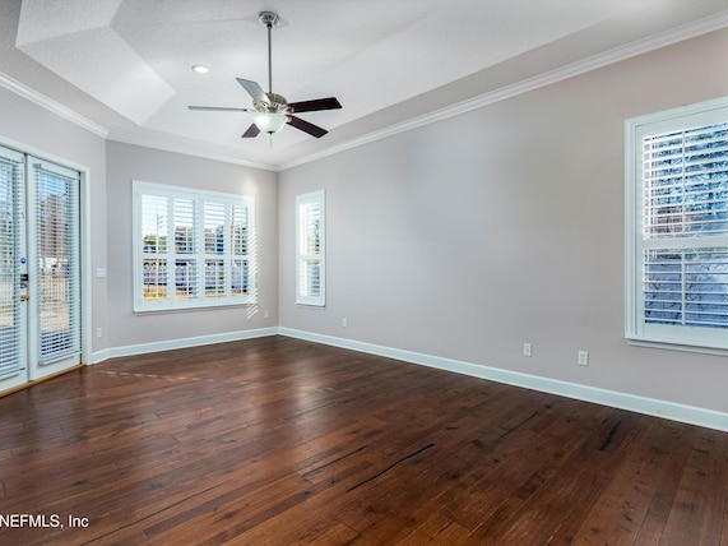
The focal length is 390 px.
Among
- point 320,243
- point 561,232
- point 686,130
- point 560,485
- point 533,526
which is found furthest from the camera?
point 320,243

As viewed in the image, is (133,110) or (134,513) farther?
(133,110)

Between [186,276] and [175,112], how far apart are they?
2.41m

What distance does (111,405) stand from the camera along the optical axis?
346cm

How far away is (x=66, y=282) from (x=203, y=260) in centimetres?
183

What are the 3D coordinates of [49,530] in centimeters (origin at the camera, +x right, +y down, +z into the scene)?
(-149, 122, 180)

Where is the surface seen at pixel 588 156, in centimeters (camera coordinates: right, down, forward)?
(204, -106, 358)

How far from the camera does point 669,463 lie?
2.51 m

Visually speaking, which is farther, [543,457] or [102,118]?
[102,118]

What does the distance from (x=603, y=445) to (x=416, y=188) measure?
3.32m

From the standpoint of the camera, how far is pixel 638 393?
3343 millimetres

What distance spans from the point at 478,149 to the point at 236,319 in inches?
180

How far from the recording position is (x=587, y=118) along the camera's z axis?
3.59 meters

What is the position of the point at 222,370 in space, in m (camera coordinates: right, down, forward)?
(-1.70, 1.17, 4.60)

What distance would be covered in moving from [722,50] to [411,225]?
310 cm

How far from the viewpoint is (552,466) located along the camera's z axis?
2454 mm

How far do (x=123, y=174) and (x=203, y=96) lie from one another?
2004 millimetres

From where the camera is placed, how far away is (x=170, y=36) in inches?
124

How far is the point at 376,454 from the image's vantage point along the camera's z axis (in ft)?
8.43

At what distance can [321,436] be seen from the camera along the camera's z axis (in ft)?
9.30

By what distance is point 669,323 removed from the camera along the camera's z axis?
3172mm

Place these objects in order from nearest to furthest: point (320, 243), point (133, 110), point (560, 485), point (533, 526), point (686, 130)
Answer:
1. point (533, 526)
2. point (560, 485)
3. point (686, 130)
4. point (133, 110)
5. point (320, 243)

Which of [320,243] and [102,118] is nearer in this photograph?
[102,118]
